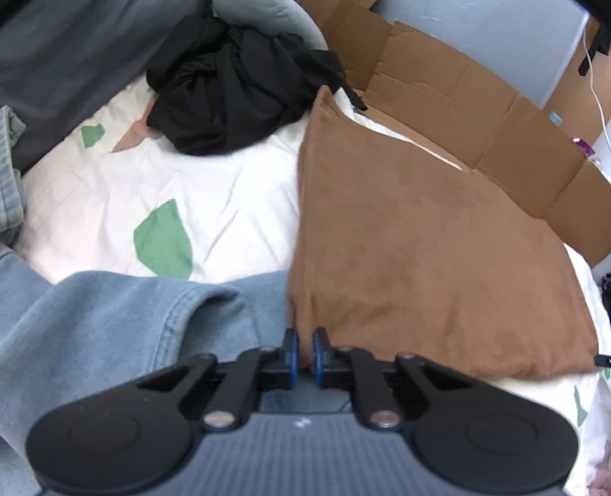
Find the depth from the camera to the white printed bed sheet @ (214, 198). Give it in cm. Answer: 22.9cm
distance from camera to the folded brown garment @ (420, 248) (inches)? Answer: 10.1in
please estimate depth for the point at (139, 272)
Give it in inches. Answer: 6.9in
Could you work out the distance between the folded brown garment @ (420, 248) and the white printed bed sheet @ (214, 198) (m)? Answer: 0.196m
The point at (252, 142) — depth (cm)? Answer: 28.1cm
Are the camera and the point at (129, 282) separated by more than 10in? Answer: No
